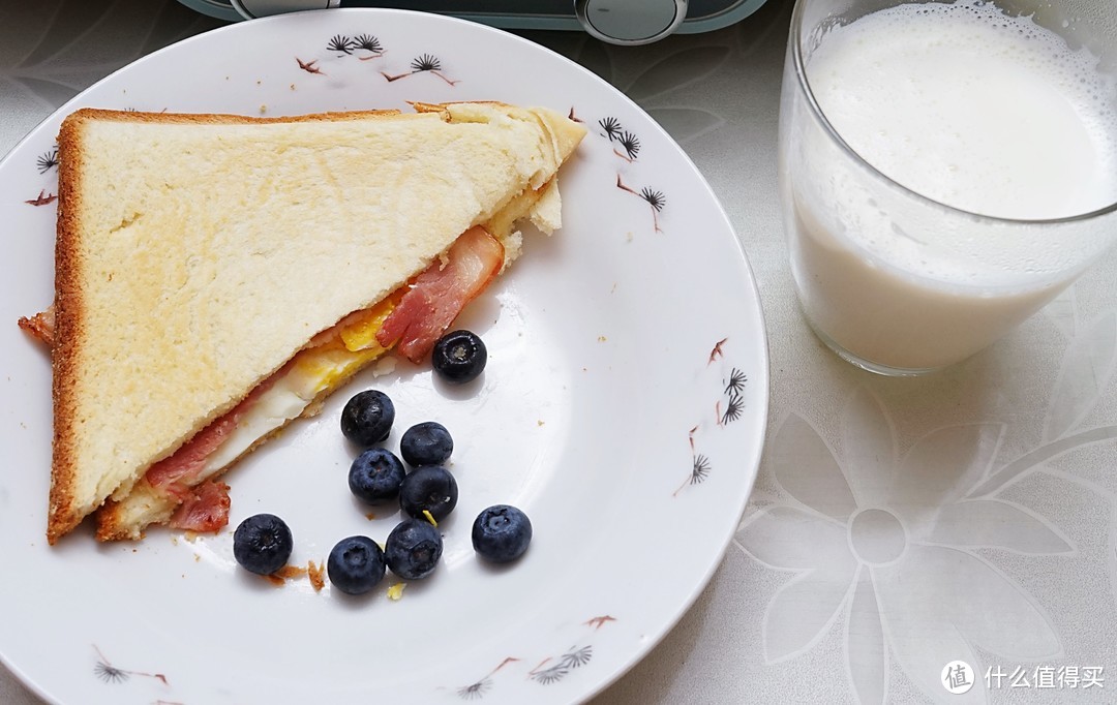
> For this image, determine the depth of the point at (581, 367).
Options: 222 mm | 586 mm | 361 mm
361 mm
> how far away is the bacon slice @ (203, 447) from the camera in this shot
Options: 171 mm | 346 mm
346 mm
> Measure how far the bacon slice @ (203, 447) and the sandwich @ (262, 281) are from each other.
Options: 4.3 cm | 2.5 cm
4.3 cm
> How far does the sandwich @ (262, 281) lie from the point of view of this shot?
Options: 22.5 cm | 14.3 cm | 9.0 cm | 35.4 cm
35.4 cm
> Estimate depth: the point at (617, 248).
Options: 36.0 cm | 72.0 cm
36.0 cm
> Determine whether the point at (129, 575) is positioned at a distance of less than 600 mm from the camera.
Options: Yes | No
Yes
